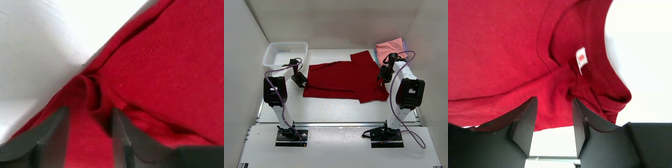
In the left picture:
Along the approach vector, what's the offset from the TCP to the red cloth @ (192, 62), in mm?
39mm
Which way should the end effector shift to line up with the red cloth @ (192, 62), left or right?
Right
